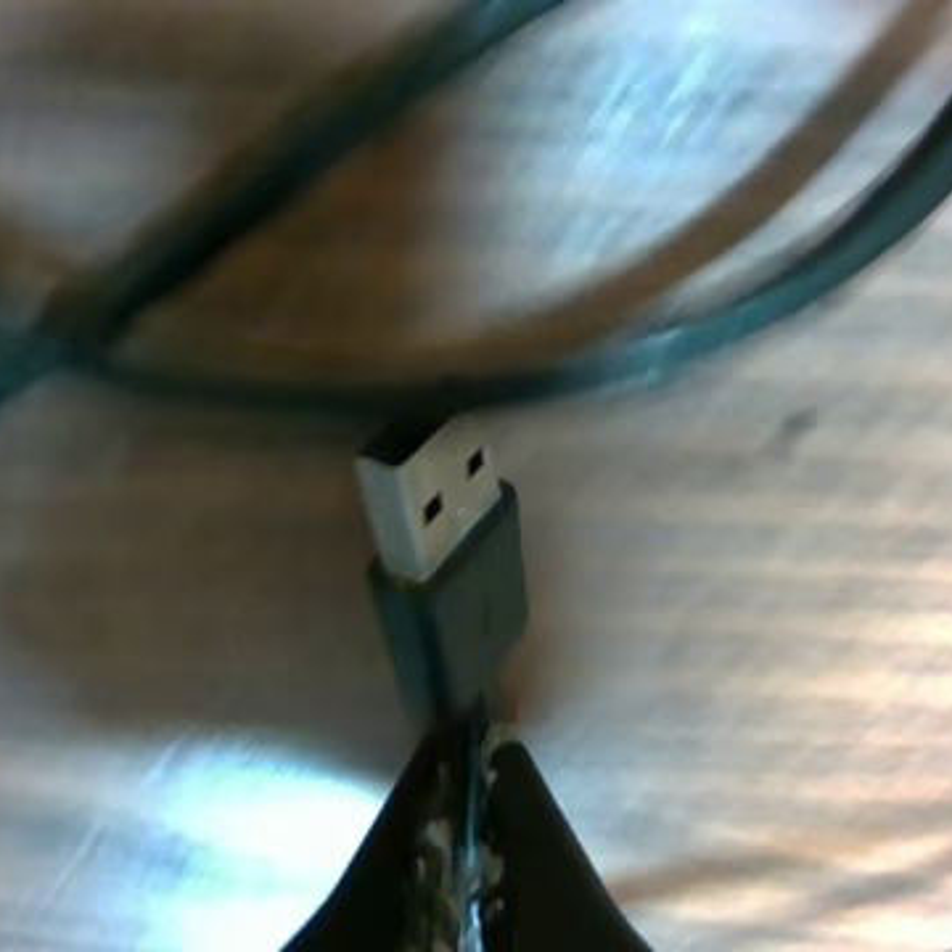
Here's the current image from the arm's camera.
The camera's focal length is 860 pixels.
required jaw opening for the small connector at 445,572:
0.6 inches
